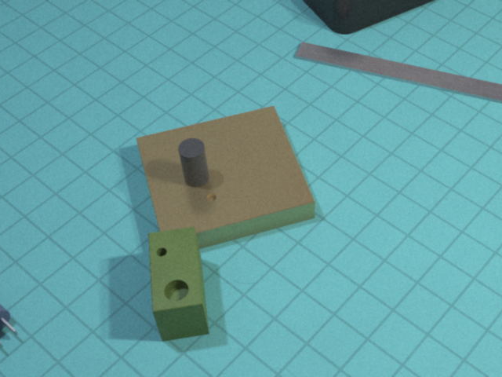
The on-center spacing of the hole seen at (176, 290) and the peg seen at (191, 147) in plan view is 0.119 meters.
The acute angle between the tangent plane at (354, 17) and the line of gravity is 0 degrees.
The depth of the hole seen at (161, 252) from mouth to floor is 0.008 meters.
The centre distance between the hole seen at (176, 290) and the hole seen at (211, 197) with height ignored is 0.099 meters.
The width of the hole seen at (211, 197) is 0.008 meters.
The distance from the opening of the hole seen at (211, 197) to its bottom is 0.003 meters.
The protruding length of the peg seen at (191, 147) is 0.036 meters.
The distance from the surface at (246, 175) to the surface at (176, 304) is 0.140 meters.
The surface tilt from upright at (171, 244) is 90 degrees.
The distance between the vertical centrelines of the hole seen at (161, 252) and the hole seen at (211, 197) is 0.072 meters.
